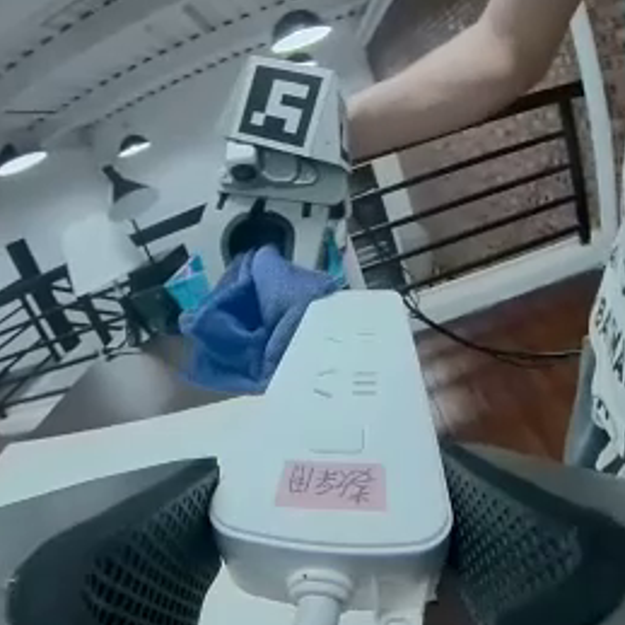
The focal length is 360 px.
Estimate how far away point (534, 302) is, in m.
1.668
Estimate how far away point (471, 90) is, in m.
0.306
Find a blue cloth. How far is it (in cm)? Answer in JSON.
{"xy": [242, 331], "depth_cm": 20.6}
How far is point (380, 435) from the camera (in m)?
0.093
